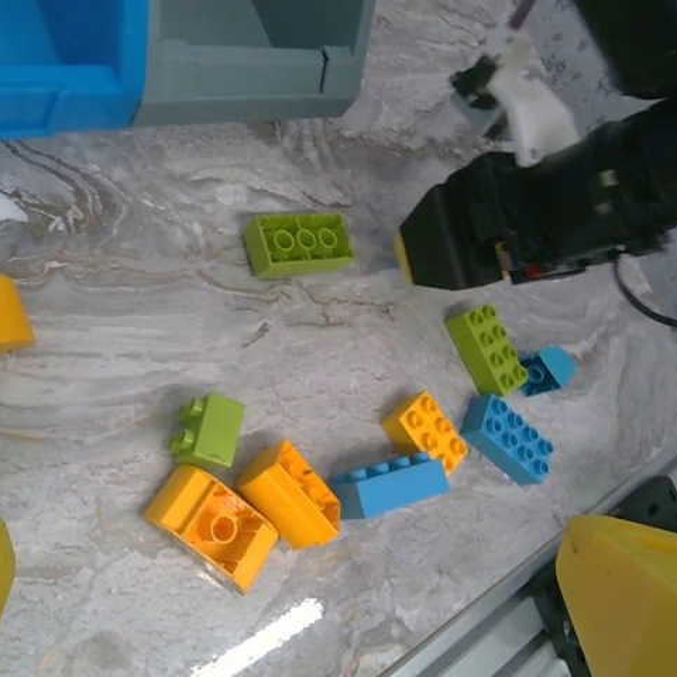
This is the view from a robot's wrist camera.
how long the long blue brick at (492, 429) is? Write numbers in words.
=> Sixty-nine millimetres
Okay, and how long is the lime green brick at (477, 332)? Write numbers in words.
=> Sixty-one millimetres
What's the 3D distance the lime green brick at (477, 332) to the long blue brick at (492, 429)? Write numbers in words.
=> Seventy millimetres
Let's figure out how wide the lime green brick at (477, 332) is. Write numbers in words.
=> Thirty-six millimetres
Planning a pinch grasp on the long blue brick at (492, 429): how wide is it? Write numbers in words.
=> Thirty-five millimetres
